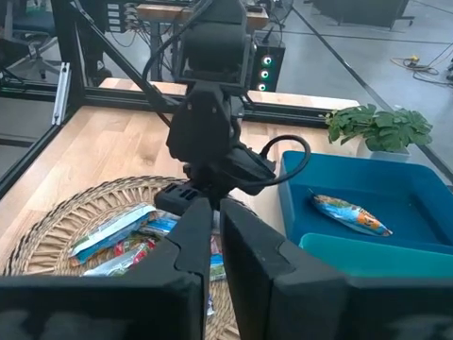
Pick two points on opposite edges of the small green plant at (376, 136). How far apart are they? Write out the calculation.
Real size ≈ 7.1 cm
Opposite edges: (376, 150), (378, 112)
Apparent size = √((378 - 376)² + (150 - 112)²) = 38 px
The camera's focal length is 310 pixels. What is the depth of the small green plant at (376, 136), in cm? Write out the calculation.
Distance = focal length · real size / apparent size = 310 · 7.1 / 38 = 57.9 cm
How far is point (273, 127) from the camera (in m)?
0.757
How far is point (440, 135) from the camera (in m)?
2.735
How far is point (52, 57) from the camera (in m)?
3.161
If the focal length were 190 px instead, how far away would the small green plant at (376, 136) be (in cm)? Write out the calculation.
Distance = focal length · real size / apparent size = 190 · 7.1 / 38 = 35.5 cm
